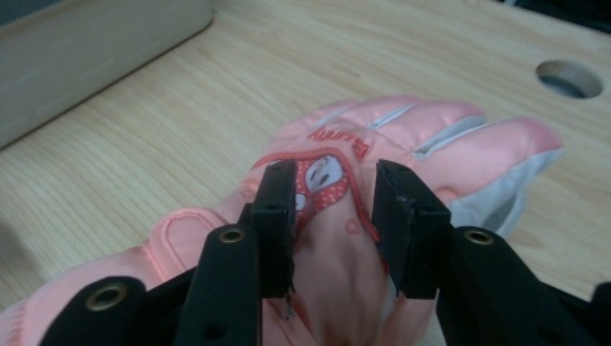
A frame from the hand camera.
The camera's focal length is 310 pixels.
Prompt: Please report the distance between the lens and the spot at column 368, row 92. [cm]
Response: About 25.6 centimeters from the camera.

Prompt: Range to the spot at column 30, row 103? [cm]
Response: I'd estimate 22.7 centimeters.

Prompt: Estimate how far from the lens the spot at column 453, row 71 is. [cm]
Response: The spot at column 453, row 71 sits about 26.9 centimeters away.

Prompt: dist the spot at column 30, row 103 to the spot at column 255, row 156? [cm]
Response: ~17.0 centimeters

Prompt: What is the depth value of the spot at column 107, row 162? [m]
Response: 0.223 meters from the camera.

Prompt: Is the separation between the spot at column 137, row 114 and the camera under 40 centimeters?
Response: Yes

